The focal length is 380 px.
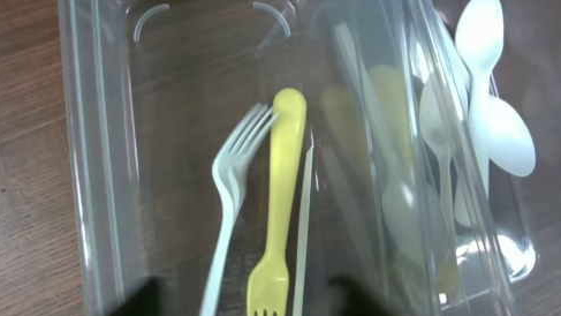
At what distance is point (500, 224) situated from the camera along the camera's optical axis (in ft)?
0.932

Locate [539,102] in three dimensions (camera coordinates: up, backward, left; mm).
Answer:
(43, -301, -200)

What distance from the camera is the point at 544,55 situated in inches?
12.03

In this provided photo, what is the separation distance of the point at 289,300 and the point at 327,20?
0.616ft

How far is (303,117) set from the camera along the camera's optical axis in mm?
245

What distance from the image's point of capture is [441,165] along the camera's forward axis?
26.7 cm

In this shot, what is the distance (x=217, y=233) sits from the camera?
0.231 m

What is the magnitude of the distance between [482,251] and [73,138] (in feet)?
0.933

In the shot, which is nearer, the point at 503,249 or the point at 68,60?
the point at 68,60

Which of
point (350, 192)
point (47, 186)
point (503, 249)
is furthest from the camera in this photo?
point (503, 249)

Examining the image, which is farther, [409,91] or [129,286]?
[409,91]

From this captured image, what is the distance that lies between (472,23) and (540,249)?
176 millimetres

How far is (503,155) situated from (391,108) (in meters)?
0.084

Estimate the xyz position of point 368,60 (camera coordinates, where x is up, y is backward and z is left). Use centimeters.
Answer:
(6.8, -26.6, -6.0)

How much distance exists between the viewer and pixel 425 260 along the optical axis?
10.41 inches

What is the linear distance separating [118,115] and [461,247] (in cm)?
24.7

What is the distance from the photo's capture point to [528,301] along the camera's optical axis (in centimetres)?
28.7

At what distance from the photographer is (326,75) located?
0.257 meters

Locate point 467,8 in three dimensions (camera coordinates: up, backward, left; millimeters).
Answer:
(103, -268, -129)

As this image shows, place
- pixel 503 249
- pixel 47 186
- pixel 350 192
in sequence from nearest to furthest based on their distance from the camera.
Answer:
pixel 47 186 → pixel 350 192 → pixel 503 249

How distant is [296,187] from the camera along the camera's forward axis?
0.806 feet

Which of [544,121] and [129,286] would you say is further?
[544,121]

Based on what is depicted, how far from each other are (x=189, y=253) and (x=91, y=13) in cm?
15.8
